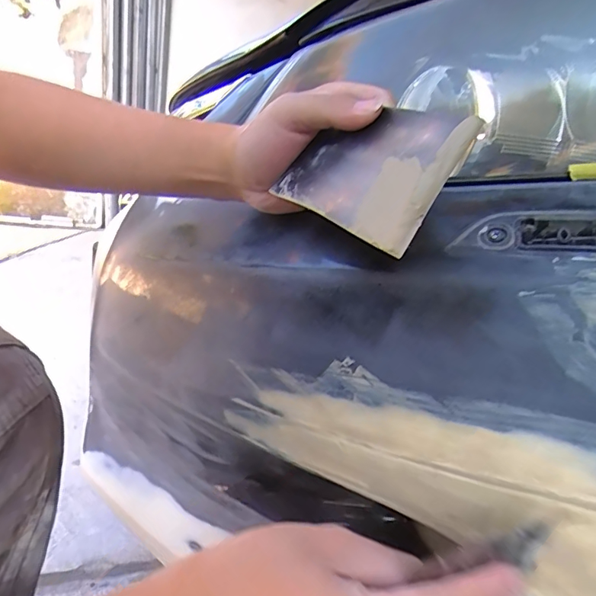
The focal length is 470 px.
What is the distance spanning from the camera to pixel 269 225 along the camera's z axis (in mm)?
363

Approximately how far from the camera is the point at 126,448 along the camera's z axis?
0.55m

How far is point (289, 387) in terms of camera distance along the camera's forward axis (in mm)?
331

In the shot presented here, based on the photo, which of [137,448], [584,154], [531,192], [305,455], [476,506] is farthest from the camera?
[137,448]

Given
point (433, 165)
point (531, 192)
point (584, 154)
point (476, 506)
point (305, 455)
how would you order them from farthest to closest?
point (584, 154), point (305, 455), point (531, 192), point (476, 506), point (433, 165)

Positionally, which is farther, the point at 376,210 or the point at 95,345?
the point at 95,345

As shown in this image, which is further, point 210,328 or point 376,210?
point 210,328

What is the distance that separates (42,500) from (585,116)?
0.51 metres

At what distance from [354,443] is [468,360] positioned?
8.8cm

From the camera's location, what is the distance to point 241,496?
0.43m

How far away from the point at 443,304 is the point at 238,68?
416mm

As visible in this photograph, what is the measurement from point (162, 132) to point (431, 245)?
214 mm

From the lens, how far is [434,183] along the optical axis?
9.15 inches

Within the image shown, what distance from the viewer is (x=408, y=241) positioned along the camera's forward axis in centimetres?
23.4

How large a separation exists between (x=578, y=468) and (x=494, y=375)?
61 millimetres

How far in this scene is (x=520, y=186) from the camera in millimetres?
297

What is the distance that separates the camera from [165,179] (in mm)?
363

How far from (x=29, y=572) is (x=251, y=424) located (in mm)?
160

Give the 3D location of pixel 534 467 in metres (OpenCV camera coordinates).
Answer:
(0.125, 0.090, 0.251)

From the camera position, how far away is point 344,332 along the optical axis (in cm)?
30.6

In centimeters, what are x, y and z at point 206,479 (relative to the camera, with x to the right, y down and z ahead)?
(-8.6, 17.2, 45.0)

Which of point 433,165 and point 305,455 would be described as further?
point 305,455

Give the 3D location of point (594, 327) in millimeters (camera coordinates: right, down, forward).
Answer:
(155, 15, 248)
